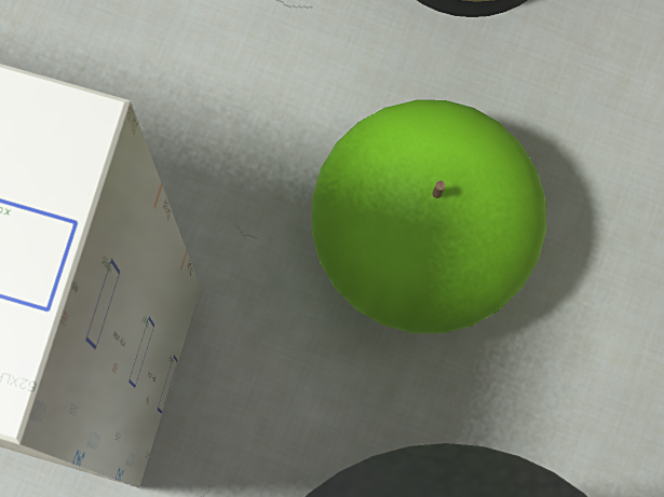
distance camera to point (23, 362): 11 inches
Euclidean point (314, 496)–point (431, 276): 6 inches
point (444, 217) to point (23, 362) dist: 7 inches
